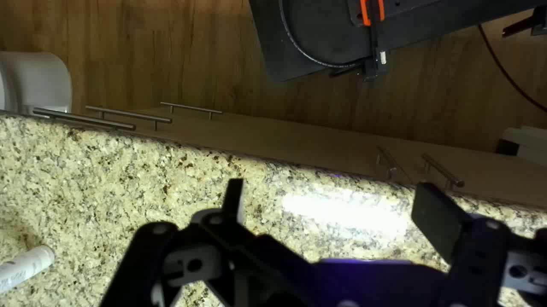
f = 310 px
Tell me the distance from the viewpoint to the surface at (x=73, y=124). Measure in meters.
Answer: 0.461 m
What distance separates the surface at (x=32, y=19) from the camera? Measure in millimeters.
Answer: 1382 mm
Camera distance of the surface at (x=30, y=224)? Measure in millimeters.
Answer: 503 mm
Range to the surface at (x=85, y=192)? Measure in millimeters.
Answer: 468 mm
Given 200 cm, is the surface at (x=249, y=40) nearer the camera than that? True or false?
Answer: true
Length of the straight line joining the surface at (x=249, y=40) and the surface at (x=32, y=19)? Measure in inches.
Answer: 39.1 in
